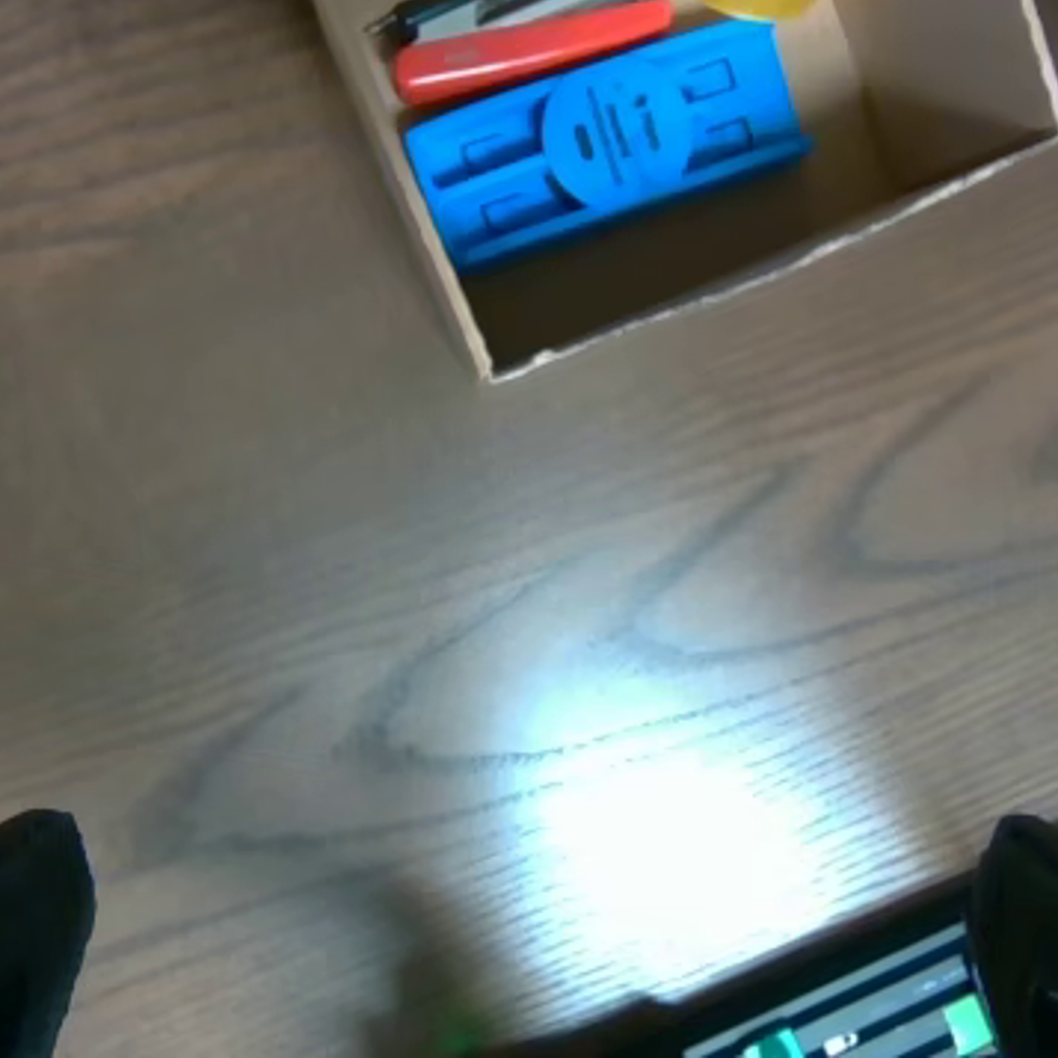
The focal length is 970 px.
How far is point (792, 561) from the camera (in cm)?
39.7
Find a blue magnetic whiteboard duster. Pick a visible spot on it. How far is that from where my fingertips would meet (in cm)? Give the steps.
Where the fingertips would meet: pixel (512, 866), depth ≈ 9.5 cm
Blue magnetic whiteboard duster: pixel (650, 125), depth ≈ 34.0 cm
Forward = object depth - fingertip depth = 34.0 - 9.5 = 24.5 cm
Right of the fingertips ≈ 4.6 cm
Down from the fingertips ≈ -17.5 cm
Distance = √(forward² + right² + down²) = √(24.5² + 4.6² + (-17.5)²) = 30.5 cm
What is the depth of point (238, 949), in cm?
39.7
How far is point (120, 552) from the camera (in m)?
0.37
